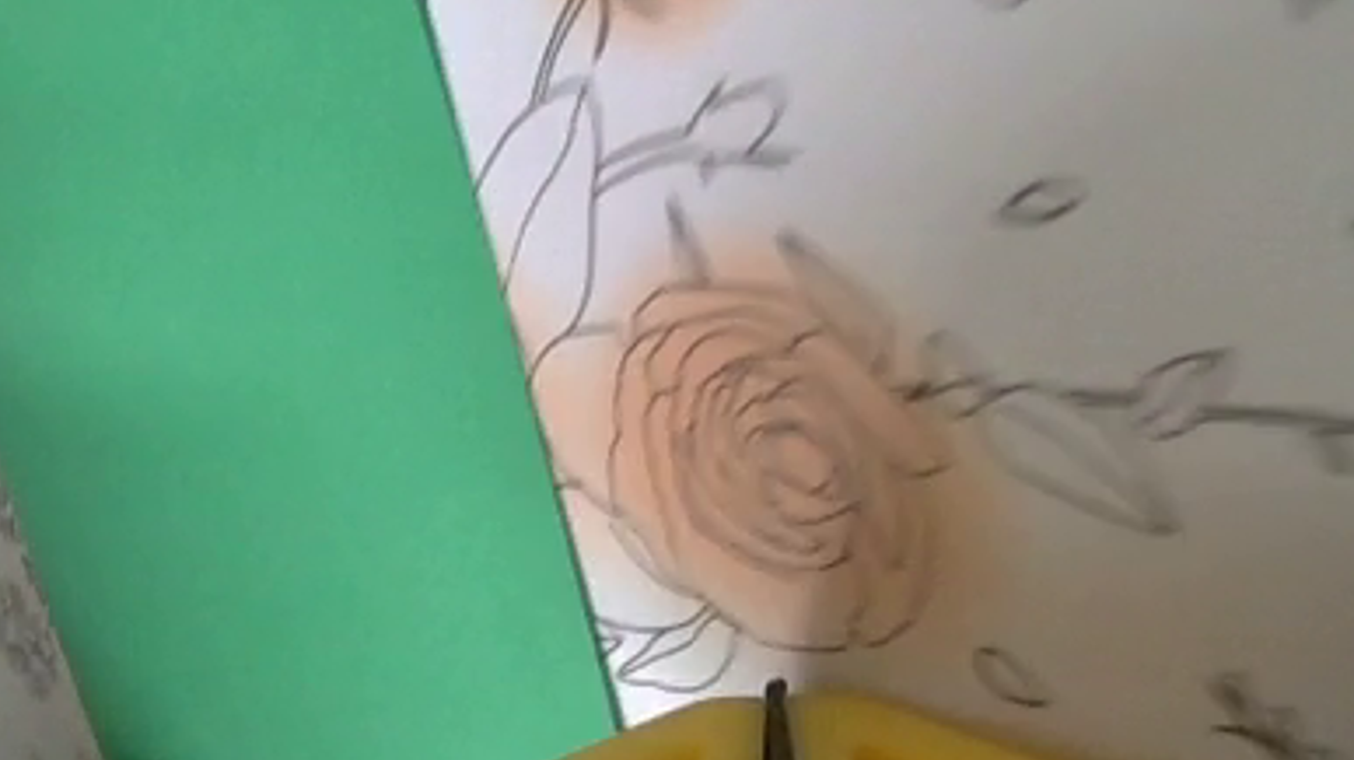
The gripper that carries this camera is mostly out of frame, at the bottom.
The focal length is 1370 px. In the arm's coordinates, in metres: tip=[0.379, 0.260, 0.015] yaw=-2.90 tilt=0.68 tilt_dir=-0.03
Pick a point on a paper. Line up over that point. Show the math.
Paper: pixel (138, 40)
Spot straight below the gripper: (796, 738)
Gap right in the picture ≈ -0.071 m
Gap up in the picture ≈ 0.044 m
Picture right, in the arm's axes = (cos(yaw), sin(yaw)) = (cos(-2.90), sin(-2.90)) = (-0.971, -0.239)
Picture up, in the arm's axes = (-sin(yaw), cos(yaw)) = (0.239, -0.971)
Move = gap right × picture right + gap up × picture up = -0.071 × (-0.971, -0.239) + 0.044 × (0.239, -0.971) = (0.079, -0.026) m
Target = tip + move = (0.379, 0.260) + (0.079, -0.026) = (0.458, 0.234) m
Distance to move = √(0.079² + (-0.026)²) = 0.083 m
Lined up to begin with (within 0.02 m)? 0.083 ≥ 0.02, so no
